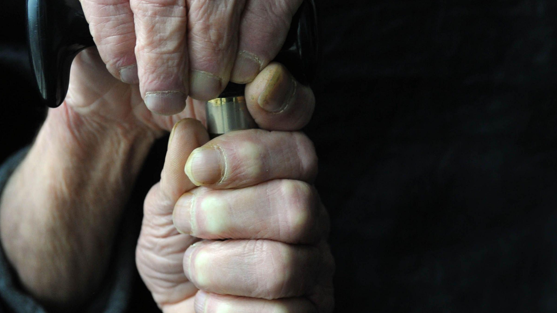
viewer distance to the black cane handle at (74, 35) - 0.259 m.
